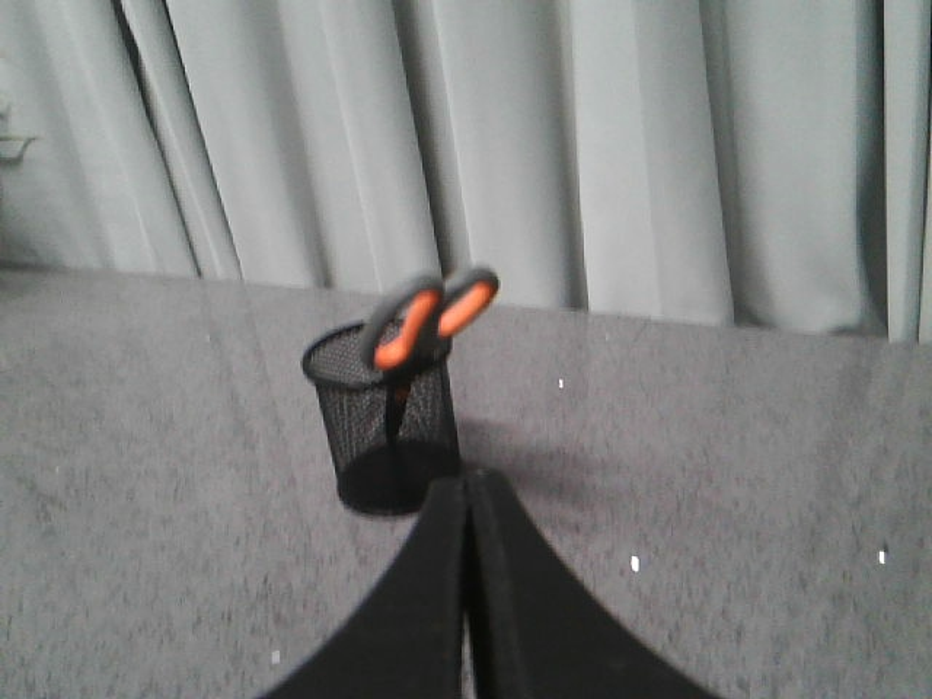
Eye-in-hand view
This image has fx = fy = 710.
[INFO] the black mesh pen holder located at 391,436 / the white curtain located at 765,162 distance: 383mm
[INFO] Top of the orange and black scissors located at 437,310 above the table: 155mm
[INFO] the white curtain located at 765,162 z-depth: 575mm
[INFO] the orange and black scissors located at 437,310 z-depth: 351mm
